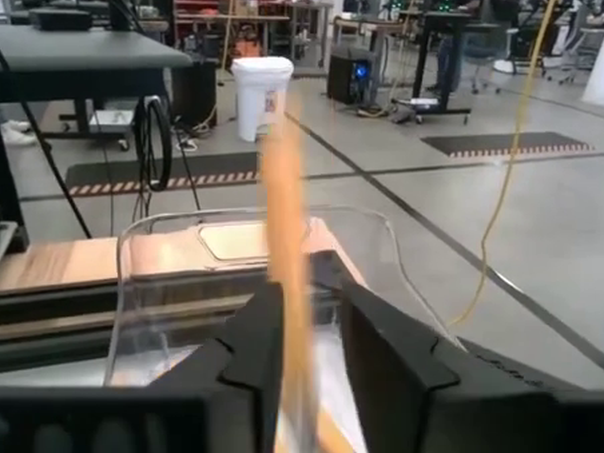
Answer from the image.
What's the depth of the spot at [281, 8] in this frame? Tell me briefly.
Answer: Depth: 4.59 metres.
The spot at [124, 305] and the spot at [412, 155]: distance? Tell me briefly.
Answer: roughly 3.17 metres
From where this photo was taken, how far away is the spot at [202, 114]? Tell me briefly.
Answer: I'd estimate 3.43 metres.
Which object has the greater depth, the spot at [223, 170] or the spot at [412, 155]? Tell me briefly.
Answer: The spot at [412, 155] sits farther back.
How far off is the spot at [124, 305] from whoever took this picture? Tell me briefly.
Answer: 0.33 metres.
Need to know how much deeper the spot at [553, 60] is than the spot at [111, 83]. Tell me briefly.
Answer: About 5.20 metres.
